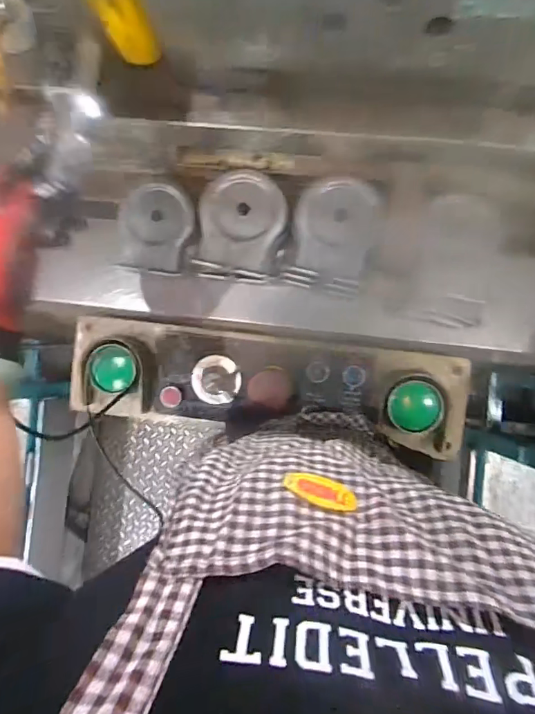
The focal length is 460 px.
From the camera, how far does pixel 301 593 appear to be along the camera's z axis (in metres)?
0.233

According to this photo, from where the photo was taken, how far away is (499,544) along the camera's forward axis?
0.877 ft

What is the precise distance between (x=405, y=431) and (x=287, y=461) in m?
0.332

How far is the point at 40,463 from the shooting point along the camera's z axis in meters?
1.077

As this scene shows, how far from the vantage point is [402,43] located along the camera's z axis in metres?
0.384

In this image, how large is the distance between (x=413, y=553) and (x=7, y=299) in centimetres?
33.1

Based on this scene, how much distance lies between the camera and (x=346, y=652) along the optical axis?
0.210m

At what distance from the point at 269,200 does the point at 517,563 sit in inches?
16.92

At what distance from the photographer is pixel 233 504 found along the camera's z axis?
0.273 metres

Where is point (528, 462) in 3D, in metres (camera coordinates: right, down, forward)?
(0.533, 0.215, 0.942)

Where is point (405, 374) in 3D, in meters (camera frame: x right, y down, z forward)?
(0.186, 0.024, 0.622)

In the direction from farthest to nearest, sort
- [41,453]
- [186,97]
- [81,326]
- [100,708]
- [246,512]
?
[41,453] → [81,326] → [186,97] → [246,512] → [100,708]

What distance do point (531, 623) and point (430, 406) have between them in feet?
1.284

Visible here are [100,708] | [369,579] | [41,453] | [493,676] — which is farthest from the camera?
[41,453]

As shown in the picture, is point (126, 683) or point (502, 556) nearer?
point (126, 683)

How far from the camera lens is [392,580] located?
24.5cm

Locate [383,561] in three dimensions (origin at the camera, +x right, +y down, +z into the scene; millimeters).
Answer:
(64, 113, 254)

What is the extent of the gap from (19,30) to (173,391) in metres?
0.522

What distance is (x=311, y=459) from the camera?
327mm

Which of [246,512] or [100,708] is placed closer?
[100,708]

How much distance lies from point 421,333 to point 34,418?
35.50 inches

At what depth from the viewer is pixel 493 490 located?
0.969 m
